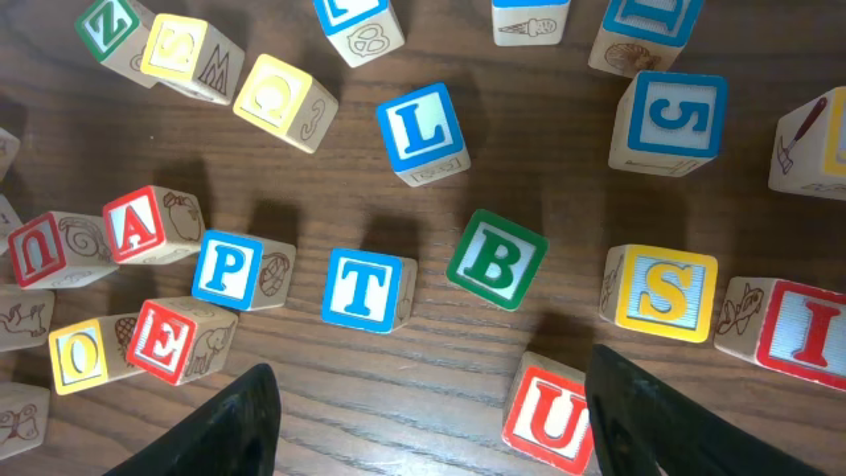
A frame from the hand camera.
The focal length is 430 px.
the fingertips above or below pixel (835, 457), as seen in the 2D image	Above.
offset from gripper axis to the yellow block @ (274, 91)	6.4cm left, 5.1cm up.
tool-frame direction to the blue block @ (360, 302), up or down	Down.
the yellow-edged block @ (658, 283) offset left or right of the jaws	8.3cm right.
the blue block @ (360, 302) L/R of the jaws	Left.
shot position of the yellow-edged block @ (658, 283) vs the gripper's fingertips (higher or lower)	Higher.
